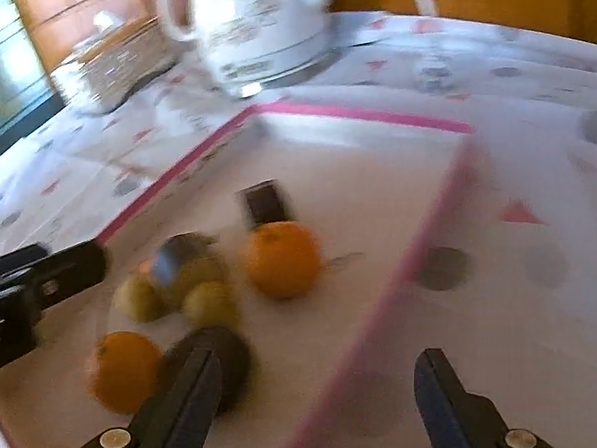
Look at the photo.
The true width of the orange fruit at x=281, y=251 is 37 mm.
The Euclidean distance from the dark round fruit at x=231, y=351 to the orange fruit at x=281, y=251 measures 54 mm.
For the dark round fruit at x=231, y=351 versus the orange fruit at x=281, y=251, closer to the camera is the dark round fruit.
